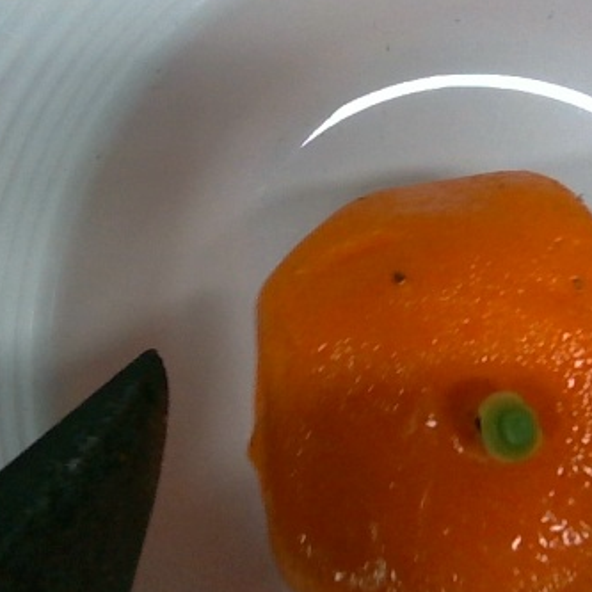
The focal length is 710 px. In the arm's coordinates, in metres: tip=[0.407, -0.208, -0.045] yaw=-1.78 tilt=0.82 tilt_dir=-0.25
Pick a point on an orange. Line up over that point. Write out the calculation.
Orange: pixel (472, 420)
Spot straight below the gripper: (417, 379)
Error right in the image ≈ 0.004 m
Error up in the image ≈ -0.006 m
Image right, in the arm's axes = (cos(yaw), sin(yaw)) = (cos(-1.78), sin(-1.78)) = (-0.208, -0.978)
Image up, in the arm's axes = (-sin(yaw), cos(yaw)) = (0.978, -0.208)
Move = error right × image right + error up × image up = 0.004 × (-0.208, -0.978) + (-0.006) × (0.978, -0.208) = (-0.007, -0.003) m
Target = tip + move = (0.407, -0.208) + (-0.007, -0.003) = (0.400, -0.211) m
Length of the move = √((-0.007)² + (-0.003)²) = 0.008 m
Lined up already (within 0.02 m)? 0.008 < 0.02, so yes
